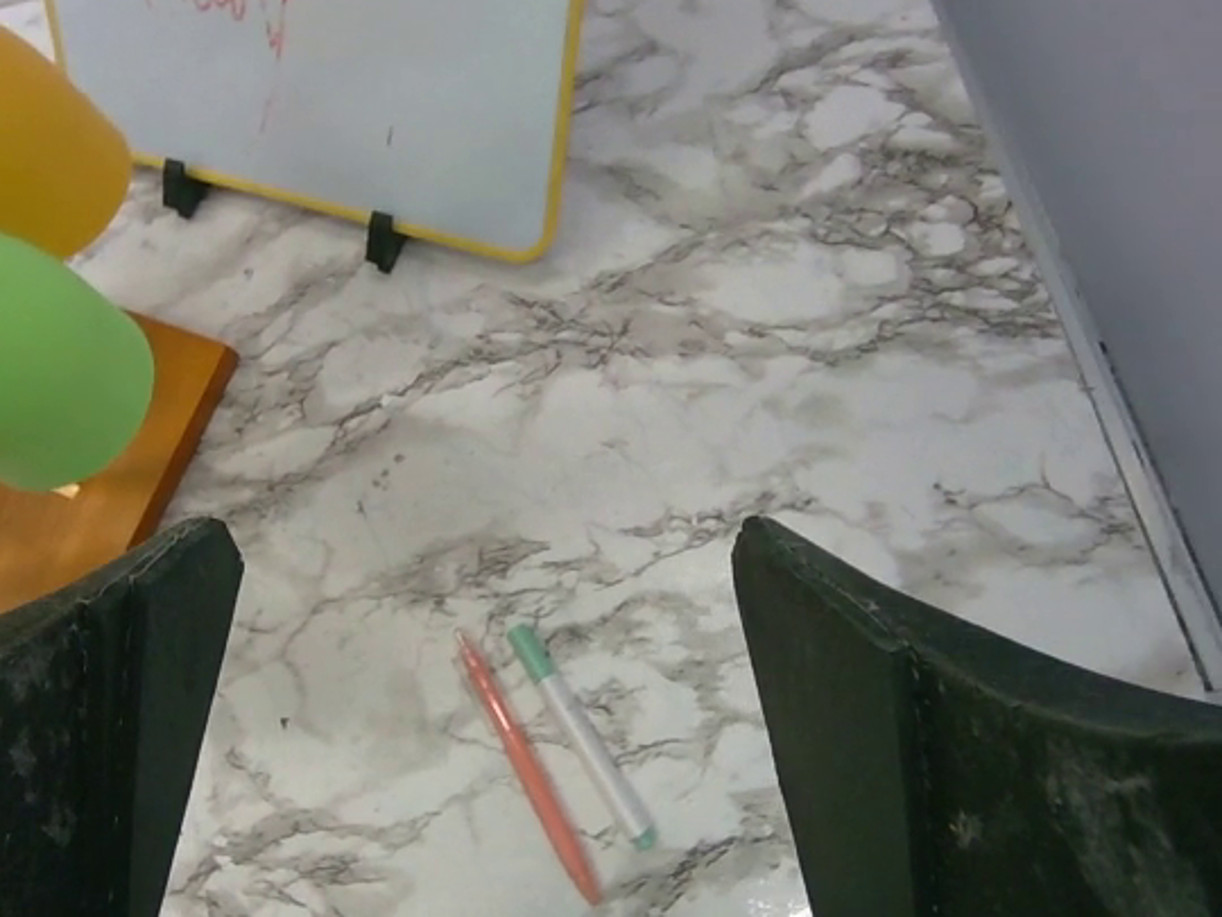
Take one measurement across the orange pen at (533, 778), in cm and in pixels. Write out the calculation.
True size ~ 14.7 cm
Endpoints: (460, 631), (597, 905)
Size in pixels = sqrt((597 - 460)**2 + (905 - 631)**2) = 306 px
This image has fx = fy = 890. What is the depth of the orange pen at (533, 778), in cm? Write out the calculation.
Depth = focal length * true size / size in pixels = 890 * 14.7 / 306 = 42.8 cm
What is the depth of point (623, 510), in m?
0.48
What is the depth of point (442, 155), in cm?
49.5
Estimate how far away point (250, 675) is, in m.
0.49
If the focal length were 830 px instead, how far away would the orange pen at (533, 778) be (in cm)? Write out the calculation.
Depth = focal length * true size / size in pixels = 830 * 14.7 / 306 = 39.9 cm
